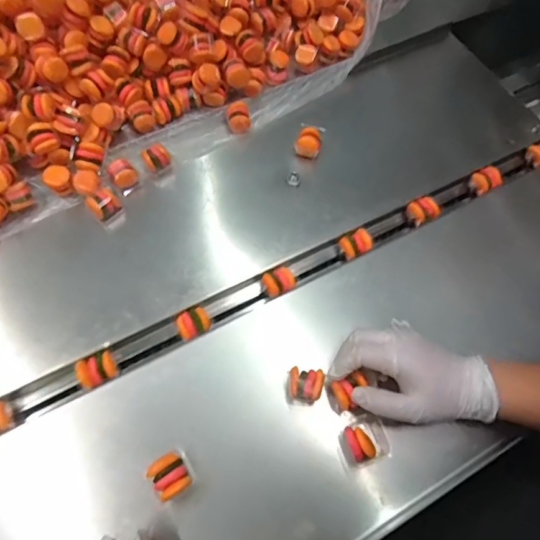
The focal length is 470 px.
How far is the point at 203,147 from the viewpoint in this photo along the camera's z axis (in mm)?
594

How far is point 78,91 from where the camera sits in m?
0.556

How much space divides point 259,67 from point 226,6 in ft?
0.284

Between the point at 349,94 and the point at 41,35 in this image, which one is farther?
the point at 349,94

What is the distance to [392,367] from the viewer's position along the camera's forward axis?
42.4 cm

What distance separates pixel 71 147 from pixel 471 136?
1.987 feet

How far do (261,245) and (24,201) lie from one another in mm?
282

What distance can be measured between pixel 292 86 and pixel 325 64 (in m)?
0.069

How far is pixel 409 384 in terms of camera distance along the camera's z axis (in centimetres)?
42.6

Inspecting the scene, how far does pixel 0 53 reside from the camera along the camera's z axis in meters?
0.500

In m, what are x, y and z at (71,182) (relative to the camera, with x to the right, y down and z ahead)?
(-0.228, -0.102, 0.541)

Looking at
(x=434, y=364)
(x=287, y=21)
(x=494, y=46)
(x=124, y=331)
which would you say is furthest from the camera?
(x=494, y=46)

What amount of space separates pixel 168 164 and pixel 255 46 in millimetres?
188

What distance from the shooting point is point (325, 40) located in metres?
0.631

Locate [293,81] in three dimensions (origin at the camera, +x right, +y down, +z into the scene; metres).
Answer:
(0.032, -0.261, 0.630)

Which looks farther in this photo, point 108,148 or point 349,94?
point 349,94

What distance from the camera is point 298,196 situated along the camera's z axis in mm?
579

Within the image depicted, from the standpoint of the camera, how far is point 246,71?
1.909 feet

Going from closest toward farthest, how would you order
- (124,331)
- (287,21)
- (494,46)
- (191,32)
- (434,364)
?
1. (434,364)
2. (124,331)
3. (191,32)
4. (287,21)
5. (494,46)

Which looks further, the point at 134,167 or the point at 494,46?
the point at 494,46

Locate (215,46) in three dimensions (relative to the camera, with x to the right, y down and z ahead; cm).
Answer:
(-6.7, -27.7, 56.3)

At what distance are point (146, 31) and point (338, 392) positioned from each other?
480mm

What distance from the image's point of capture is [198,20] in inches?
22.02
